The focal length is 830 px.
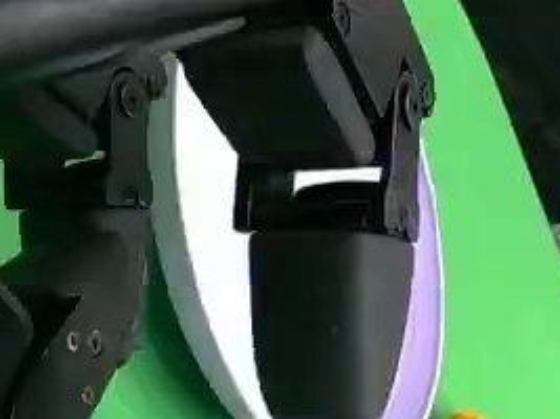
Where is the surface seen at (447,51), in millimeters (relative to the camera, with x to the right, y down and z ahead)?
(106, -100, 521)

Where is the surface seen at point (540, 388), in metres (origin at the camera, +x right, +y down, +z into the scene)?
(0.178, 0.123, 0.557)

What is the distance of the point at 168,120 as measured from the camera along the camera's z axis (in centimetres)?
21.8

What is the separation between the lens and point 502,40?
93.9 cm

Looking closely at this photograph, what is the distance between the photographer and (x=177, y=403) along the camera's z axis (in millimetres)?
233

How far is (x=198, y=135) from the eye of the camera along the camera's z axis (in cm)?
26.3

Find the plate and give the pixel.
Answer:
(418, 346)

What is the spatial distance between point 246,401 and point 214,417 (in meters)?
0.03

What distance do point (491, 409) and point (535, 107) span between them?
60.0cm

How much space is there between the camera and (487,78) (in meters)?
0.59

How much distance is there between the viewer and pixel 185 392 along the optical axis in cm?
23.8

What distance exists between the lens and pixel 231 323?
0.849 ft

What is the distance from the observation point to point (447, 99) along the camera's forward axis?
0.50 meters
